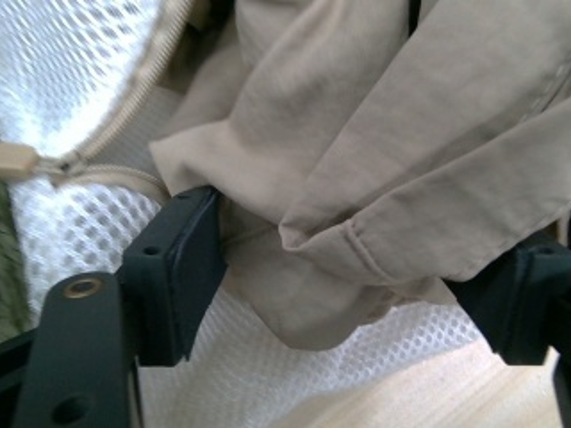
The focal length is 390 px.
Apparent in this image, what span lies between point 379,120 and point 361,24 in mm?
19

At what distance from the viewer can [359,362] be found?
0.442ft

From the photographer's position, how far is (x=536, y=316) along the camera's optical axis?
69mm

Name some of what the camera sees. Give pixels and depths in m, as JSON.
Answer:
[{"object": "garment", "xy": [427, 115], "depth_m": 0.069}]

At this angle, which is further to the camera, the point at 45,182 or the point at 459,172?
the point at 45,182

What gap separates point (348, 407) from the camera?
0.487ft

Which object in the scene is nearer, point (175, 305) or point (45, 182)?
point (175, 305)

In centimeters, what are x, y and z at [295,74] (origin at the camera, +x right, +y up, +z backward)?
(0.2, 2.8, -7.8)

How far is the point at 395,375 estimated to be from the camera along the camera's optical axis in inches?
5.92

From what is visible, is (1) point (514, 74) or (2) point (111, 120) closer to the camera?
(1) point (514, 74)

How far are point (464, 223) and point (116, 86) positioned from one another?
0.089 metres

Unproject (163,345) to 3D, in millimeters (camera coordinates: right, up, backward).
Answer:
(-22, -24, -72)

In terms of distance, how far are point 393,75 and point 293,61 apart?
0.067ft

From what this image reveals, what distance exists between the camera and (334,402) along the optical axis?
0.149 metres

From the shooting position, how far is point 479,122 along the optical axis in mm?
67

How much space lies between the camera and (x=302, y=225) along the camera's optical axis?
8.1 centimetres

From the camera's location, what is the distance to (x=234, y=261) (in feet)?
0.343

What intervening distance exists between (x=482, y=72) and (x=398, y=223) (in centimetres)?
3.0
